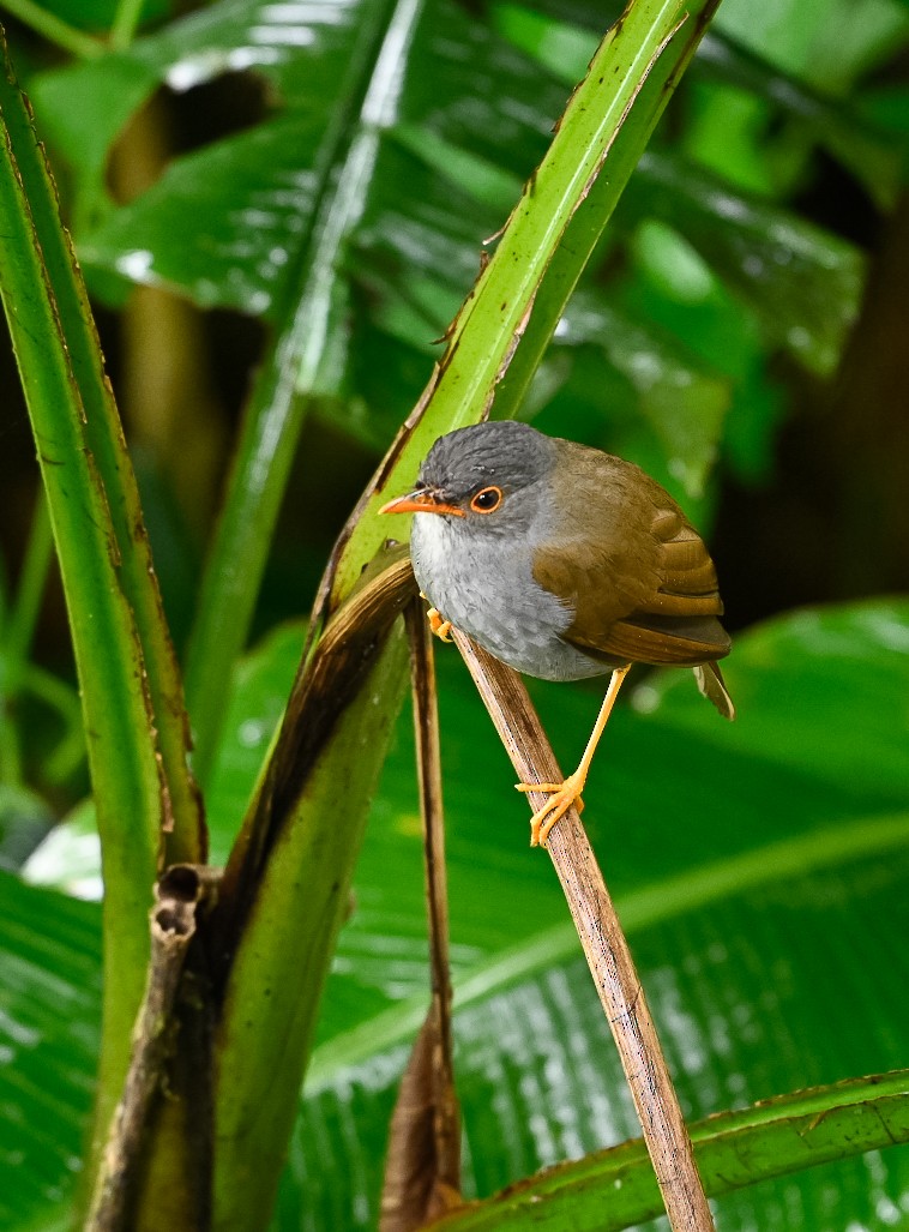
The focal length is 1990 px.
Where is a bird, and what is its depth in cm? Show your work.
Pixel: (561, 568)
Opposite edges: (433, 446), (732, 716)
Span in pixels = √((732 − 433)² + (716 − 446)²) = 403 px
Physical span ≈ 9.0 cm
Distance from the camera = focal length × physical span ÷ span in pixels = 1990 × 9.0 ÷ 403 = 44.4 cm
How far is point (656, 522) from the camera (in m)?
0.449
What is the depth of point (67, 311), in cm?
40.2
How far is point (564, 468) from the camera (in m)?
0.449
